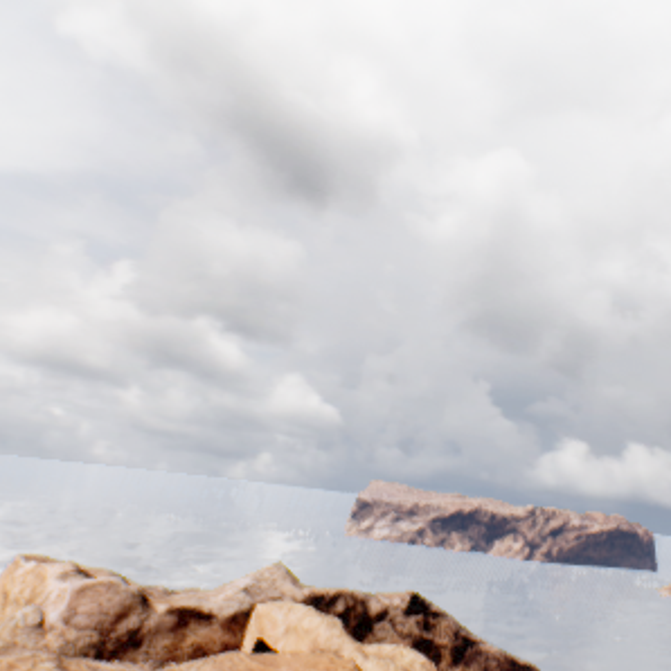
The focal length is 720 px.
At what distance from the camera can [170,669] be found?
5194cm

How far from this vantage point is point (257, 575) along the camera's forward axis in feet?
247

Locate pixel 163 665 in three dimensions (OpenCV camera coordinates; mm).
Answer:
(-10666, 22733, 56219)

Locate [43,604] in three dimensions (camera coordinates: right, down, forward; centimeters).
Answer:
(-2098, 2059, 6427)

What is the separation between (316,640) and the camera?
193ft

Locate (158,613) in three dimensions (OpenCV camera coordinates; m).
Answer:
(-12.41, 21.59, 63.02)

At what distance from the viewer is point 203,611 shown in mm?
64726

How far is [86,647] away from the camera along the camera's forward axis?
59.7m

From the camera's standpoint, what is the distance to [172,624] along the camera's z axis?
6295cm

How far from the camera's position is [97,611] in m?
61.4

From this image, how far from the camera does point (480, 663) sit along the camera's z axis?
78285 mm

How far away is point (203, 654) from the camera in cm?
6307
